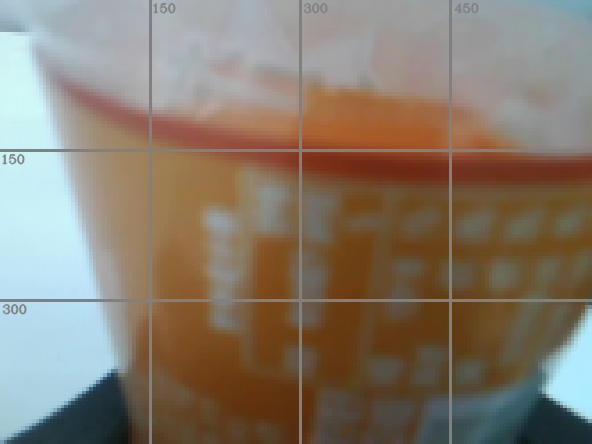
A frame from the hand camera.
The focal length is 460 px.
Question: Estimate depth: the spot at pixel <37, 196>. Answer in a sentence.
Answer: Along the camera's viewing axis, the spot at pixel <37, 196> is 258 mm out.

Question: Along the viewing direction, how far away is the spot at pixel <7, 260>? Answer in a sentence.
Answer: In this image, the depth of the spot at pixel <7, 260> is roughly 219 mm.

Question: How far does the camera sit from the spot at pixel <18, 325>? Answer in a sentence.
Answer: The image puts the spot at pixel <18, 325> at a depth of 198 mm.

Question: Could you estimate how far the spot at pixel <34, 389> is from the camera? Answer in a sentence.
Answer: From the lens, the spot at pixel <34, 389> is about 182 mm away.

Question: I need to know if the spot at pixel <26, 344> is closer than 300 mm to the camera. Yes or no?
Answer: Yes.

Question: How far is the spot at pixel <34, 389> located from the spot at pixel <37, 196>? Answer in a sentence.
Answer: Going straight from the spot at pixel <34, 389> to the spot at pixel <37, 196> covers 117 mm.

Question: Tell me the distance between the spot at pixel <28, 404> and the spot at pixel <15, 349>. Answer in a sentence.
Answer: The distance separating the spot at pixel <28, 404> and the spot at pixel <15, 349> is roughly 25 mm.

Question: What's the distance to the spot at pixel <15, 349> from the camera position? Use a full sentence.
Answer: The distance from the camera to the spot at pixel <15, 349> comes out to 190 mm.

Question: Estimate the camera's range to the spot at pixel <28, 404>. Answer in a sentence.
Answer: From where the picture was taken, the spot at pixel <28, 404> is about 178 mm away.

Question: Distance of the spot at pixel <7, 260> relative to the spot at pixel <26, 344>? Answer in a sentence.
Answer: The 3D distance between the spot at pixel <26, 344> and the spot at pixel <7, 260> comes to 48 mm.

